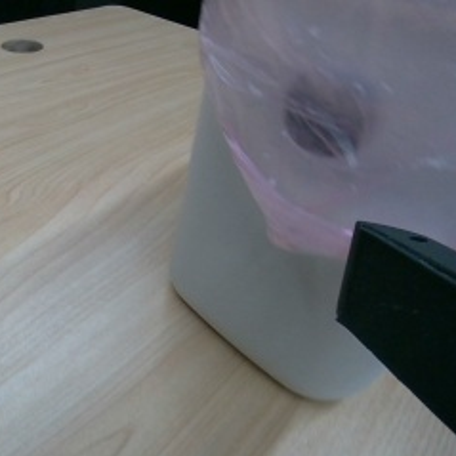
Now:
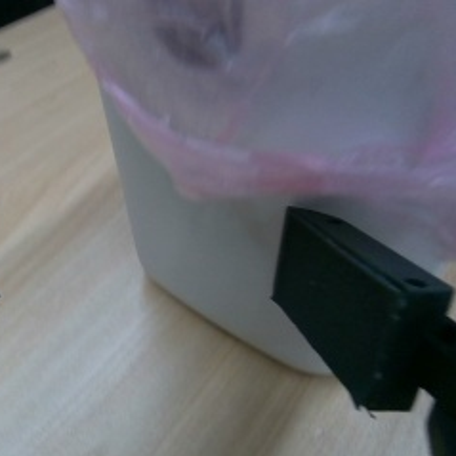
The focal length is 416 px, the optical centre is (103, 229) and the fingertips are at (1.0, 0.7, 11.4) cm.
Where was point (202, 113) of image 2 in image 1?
[304, 186]
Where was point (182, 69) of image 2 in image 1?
[300, 151]
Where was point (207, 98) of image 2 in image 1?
[312, 180]
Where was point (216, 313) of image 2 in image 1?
[238, 334]
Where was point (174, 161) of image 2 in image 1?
[277, 216]
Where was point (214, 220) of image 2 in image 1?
[274, 261]
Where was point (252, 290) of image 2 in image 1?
[295, 324]
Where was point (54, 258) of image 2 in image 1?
[86, 257]
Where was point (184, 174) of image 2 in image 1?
[282, 228]
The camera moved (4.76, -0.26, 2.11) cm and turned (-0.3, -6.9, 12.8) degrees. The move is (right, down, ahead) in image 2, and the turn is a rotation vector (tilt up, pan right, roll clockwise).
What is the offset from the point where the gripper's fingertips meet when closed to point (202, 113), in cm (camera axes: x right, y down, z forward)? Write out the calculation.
Match in image 1: (304, 186)
Lens distortion: small
Corrected for the turn = (304, 186) rotated by (0.3, 6.9, -12.8) degrees = (353, 129)
Shift in x = 353 - 202 = 151 px
Pixels from centre = 353 - 103 = 250 px
Depth = (focal length · move right - pixels from centre · move ahead) / shift = (416 · 4.76 - 250 · 2.11) / 151 = (1980.16 - 527.5) / 151 = 1452.66 / 151 = 9.6 cm
Right of the camera = (x - centre x) · depth / focal length = (202 - 103) · 9.6 / 416 = 2.3 cm
Down from the camera = (y - centre y) · depth / focal length = (113 - 229) · 9.6 / 416 = -2.7 cm
From the fingertips = (right, down, depth) - fingertips = (2.3, -2.7, 9.6) - (1.0, 0.7, 11.4) = (1.3, -3.4, -1.8) cm
Between the fingers? no
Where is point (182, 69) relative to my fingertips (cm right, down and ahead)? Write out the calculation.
Match in image 1: (300, 151)
Lens distortion: small
Corrected for the turn = (300, 151) rotated by (0.3, 6.9, -12.8) degrees = (341, 93)
Shift in x = 341 - 182 = 159 px
Pixels from centre = 341 - 103 = 238 px
Depth = (focal length · move right - pixels from centre · move ahead) / shift = (416 · 4.76 - 238 · 2.11) / 159 = (1980.16 - 502.18) / 159 = 1477.98 / 159 = 9.3 cm
Right of the camera = (x - centre x) · depth / focal length = (182 - 103) · 9.3 / 416 = 1.8 cm
Down from the camera = (y - centre y) · depth / focal length = (69 - 229) · 9.3 / 416 = -3.6 cm
From the fingertips = (right, down, depth) - fingertips = (1.8, -3.6, 9.3) - (1.0, 0.7, 11.4) = (0.8, -4.3, -2.1) cm
Between the fingers? no
